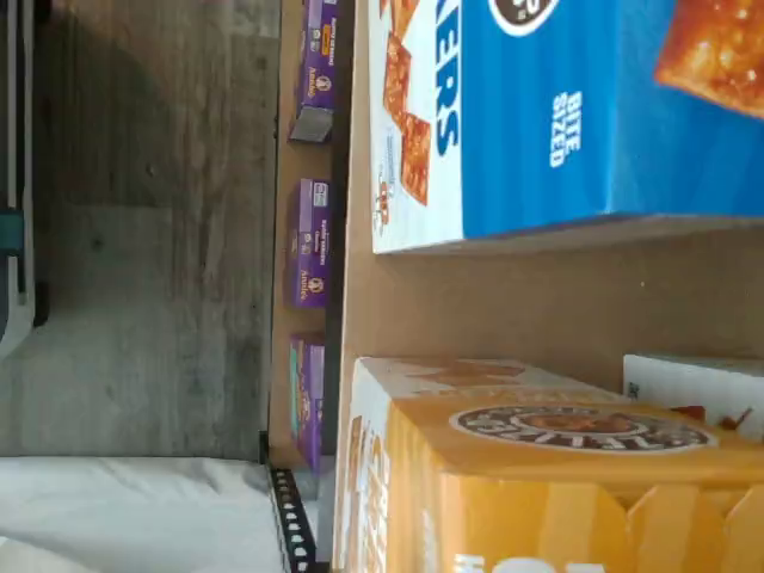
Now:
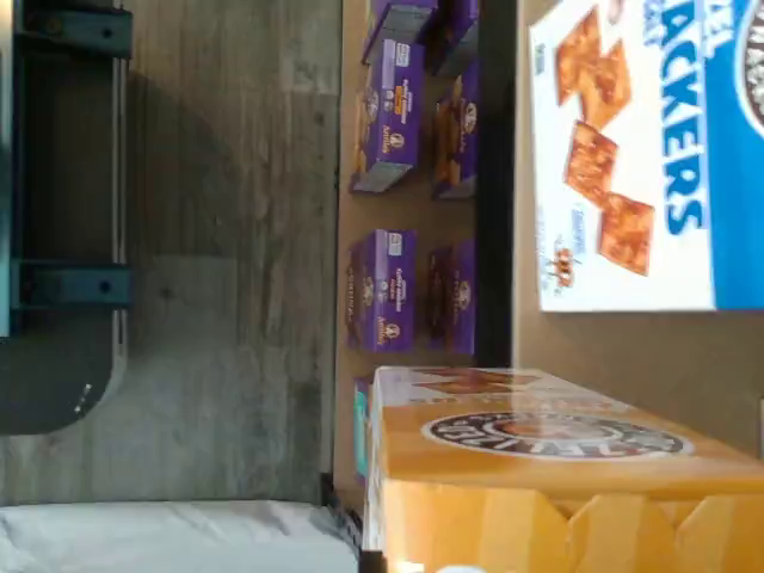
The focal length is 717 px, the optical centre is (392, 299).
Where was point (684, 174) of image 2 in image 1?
[447, 82]
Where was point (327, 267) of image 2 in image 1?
[268, 221]
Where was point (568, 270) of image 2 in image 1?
[386, 205]
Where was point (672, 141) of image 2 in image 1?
[441, 43]
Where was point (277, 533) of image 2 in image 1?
[208, 490]
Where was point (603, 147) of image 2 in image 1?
[403, 60]
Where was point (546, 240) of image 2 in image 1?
[374, 174]
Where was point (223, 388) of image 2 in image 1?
[158, 343]
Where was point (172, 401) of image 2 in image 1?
[103, 356]
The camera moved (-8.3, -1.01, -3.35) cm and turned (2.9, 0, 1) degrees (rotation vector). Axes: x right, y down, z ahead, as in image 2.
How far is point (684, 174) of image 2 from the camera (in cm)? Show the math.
Match in image 1: (447, 82)
Lens distortion: small
Without the rotation = (447, 82) rotated by (-2.9, 0, -1) degrees = (443, 120)
Disparity in x = 443 - 684 = -241 px
Pixels from centre = 443 - 392 = 51 px
Depth = (focal length * move right - pixels from centre * move ahead) / disparity = (717 * (-8.3) - 51 * (-3.35)) / (-241) = (-5951.1 - (-170.85)) / (-241) = -5780.25 / (-241) = 24.0 cm
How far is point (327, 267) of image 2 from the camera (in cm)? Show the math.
Match in image 1: (268, 221)
Lens distortion: small
Without the rotation = (268, 221) rotated by (-2.9, 0, -1) degrees = (267, 260)
Disparity in x = 267 - 327 = -60 px
Pixels from centre = 267 - 392 = -125 px
Depth = (focal length * move right - pixels from centre * move ahead) / disparity = (717 * (-8.3) - (-125) * (-3.35)) / (-60) = (-5951.1 - 418.75) / (-60) = -6369.85 / (-60) = 106.2 cm
